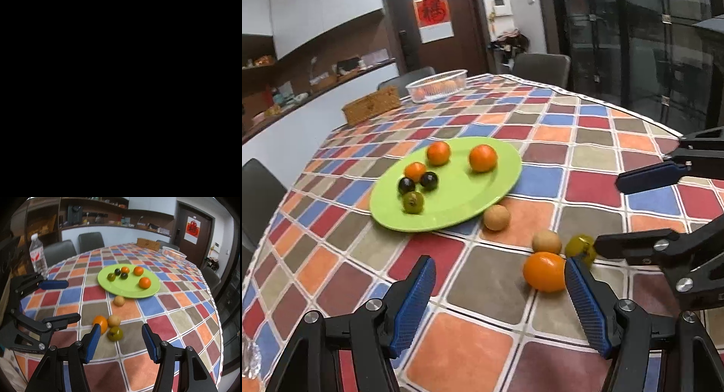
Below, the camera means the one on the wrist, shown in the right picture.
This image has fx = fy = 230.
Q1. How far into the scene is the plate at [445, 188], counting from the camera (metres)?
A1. ~0.318 metres

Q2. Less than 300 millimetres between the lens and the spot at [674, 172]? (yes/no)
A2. Yes

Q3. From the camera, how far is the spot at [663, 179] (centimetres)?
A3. ~12.9 centimetres

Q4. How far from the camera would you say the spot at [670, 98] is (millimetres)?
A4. ~926 millimetres

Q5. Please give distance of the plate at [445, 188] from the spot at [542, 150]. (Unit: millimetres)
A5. ~161 millimetres

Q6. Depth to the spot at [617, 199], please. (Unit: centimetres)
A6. ~23.9 centimetres

